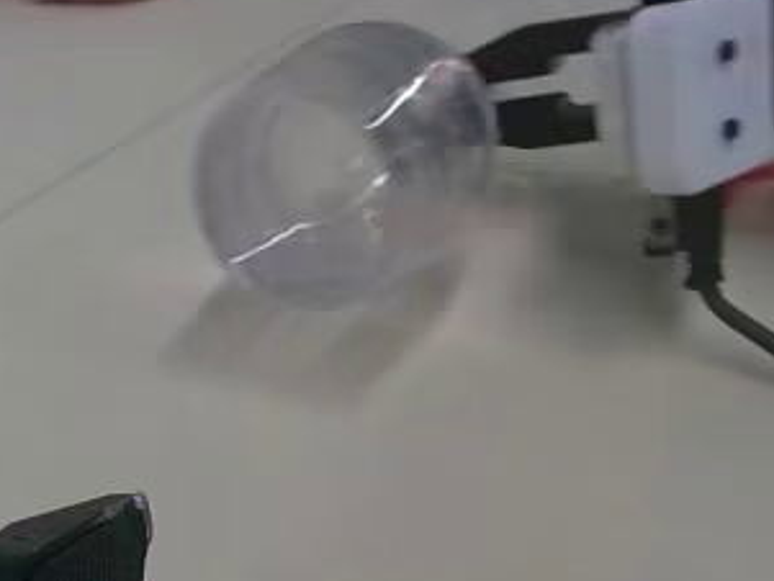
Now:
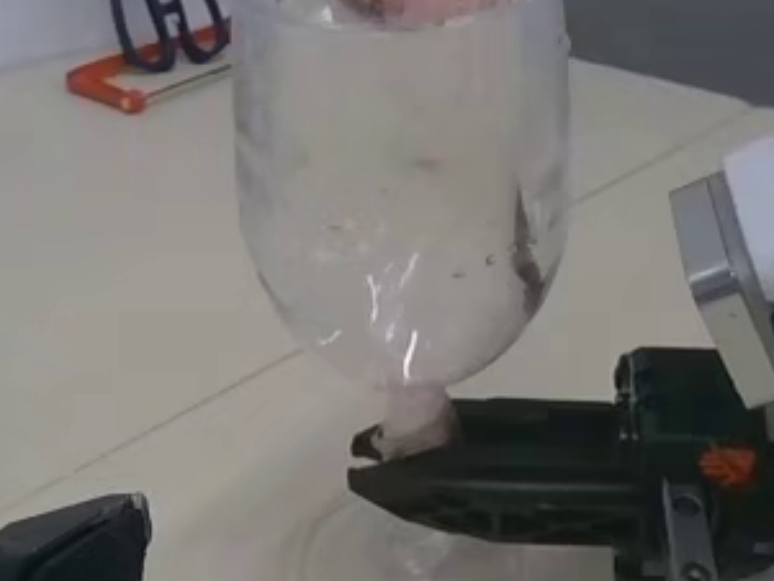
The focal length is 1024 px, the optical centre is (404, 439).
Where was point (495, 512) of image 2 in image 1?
moved
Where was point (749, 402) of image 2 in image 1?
moved
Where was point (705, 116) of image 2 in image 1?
out of view
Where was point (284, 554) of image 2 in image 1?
out of view
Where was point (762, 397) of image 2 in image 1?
moved
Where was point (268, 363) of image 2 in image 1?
out of view
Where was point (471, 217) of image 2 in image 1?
moved
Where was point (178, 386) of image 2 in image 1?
out of view
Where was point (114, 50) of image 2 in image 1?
out of view
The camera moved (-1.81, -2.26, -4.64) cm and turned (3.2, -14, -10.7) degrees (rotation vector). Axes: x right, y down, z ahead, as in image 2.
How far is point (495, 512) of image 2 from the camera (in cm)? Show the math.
Same point in image 1: it moved, so can't triangulate
Depth by eye ≈ 25.5 cm
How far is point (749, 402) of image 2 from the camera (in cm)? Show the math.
Same point in image 1: it moved, so can't triangulate
Depth by eye ≈ 21.3 cm
